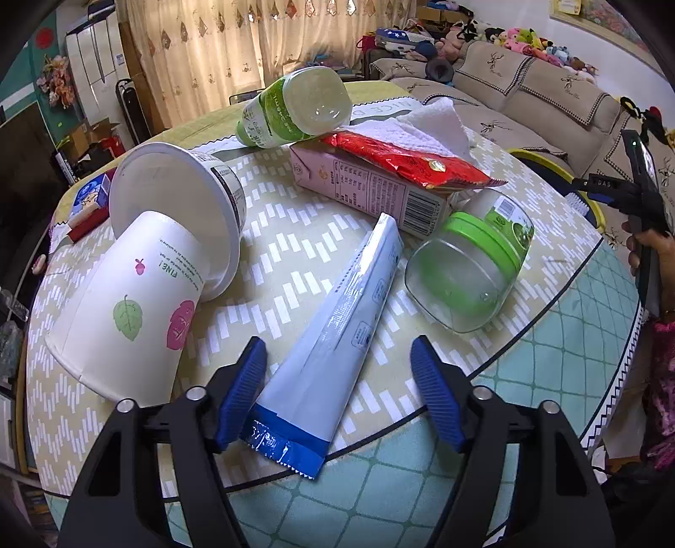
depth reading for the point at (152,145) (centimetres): 9
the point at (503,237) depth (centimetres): 10
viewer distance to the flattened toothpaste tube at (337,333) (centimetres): 11
